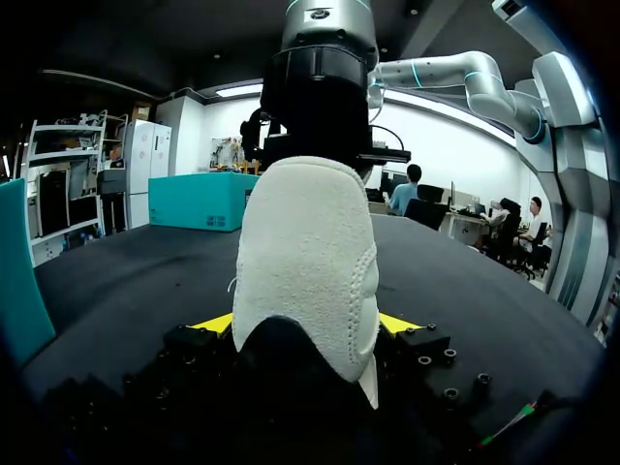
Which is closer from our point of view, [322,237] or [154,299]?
[322,237]

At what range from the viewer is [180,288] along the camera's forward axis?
0.640ft

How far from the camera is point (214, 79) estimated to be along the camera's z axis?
2499 mm

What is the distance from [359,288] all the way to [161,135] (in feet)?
11.897

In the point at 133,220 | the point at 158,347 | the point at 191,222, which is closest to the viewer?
the point at 158,347

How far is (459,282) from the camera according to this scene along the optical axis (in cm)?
24.8

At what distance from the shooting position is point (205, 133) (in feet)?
10.429

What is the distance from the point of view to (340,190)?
0.072m

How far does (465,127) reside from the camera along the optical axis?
257.6cm

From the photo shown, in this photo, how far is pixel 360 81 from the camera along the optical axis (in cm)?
8.9

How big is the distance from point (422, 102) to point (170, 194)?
3.568 metres

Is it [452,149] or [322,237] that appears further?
[452,149]

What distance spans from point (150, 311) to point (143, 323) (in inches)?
0.76

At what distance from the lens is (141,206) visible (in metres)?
2.230

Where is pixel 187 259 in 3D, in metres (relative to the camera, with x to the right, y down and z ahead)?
(-0.188, 0.034, 0.278)

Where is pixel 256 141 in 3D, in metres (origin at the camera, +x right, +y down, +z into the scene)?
(-0.641, -1.175, 2.269)

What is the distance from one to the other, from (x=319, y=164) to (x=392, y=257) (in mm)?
325

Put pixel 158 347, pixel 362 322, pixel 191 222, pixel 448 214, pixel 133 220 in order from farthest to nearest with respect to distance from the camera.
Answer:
pixel 448 214 > pixel 133 220 > pixel 191 222 > pixel 158 347 > pixel 362 322

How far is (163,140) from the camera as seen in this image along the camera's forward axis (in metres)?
2.392

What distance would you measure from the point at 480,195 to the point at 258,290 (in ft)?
14.233

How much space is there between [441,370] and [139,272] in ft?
1.055

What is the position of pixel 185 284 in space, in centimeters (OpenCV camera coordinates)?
(-14.4, 5.5, 20.5)

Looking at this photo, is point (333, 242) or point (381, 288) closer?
point (333, 242)
